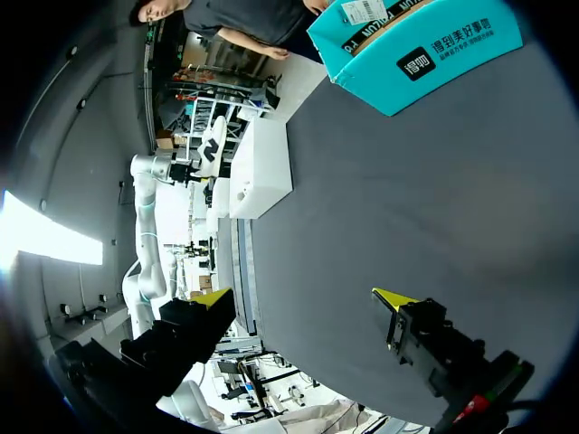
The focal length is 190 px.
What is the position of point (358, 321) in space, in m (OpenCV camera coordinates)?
(0.125, 0.223, 0.374)

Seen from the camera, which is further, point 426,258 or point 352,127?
point 352,127

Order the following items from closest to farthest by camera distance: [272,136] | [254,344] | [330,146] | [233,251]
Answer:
[330,146] → [272,136] → [233,251] → [254,344]

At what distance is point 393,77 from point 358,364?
1.957 ft

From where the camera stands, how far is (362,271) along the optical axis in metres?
0.379

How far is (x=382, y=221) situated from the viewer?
1.126 feet

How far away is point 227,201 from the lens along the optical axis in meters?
1.610

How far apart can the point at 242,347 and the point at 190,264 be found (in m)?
2.755

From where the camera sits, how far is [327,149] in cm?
48.6

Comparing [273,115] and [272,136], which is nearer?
[272,136]

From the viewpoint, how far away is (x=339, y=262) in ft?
1.442

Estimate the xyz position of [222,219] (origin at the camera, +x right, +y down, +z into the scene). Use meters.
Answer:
(-0.908, -0.038, 1.997)

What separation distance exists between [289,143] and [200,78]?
10.195 ft

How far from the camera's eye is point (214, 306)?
3.23 inches

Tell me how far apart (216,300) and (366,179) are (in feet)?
1.194

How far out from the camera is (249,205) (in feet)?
2.363

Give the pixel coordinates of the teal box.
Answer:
(416,54)

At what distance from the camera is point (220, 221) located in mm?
2134
